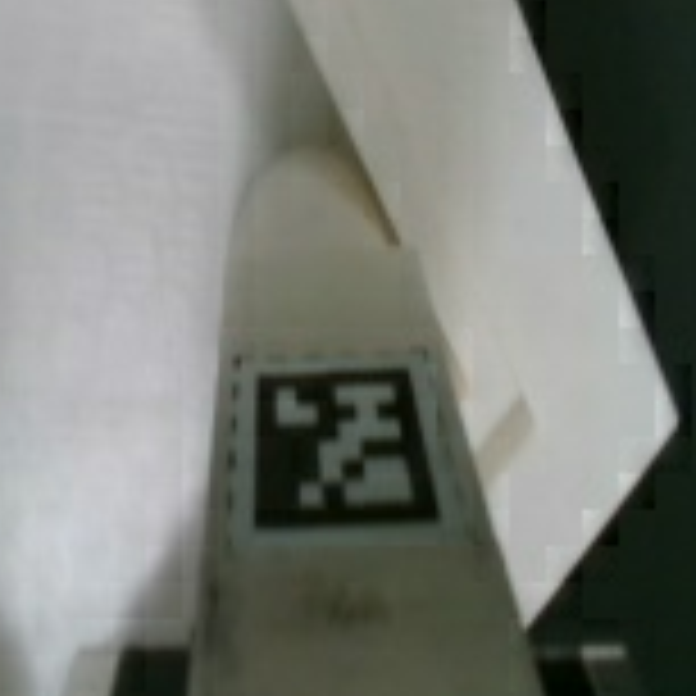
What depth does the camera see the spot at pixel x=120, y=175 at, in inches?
5.4 in.

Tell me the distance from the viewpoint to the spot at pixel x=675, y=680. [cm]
19.0 cm.

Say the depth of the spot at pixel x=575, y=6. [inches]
5.7 in.

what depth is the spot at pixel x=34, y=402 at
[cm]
14.5 cm.

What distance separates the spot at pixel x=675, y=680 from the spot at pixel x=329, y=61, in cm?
13.7 cm.

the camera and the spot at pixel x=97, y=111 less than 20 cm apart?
Yes.

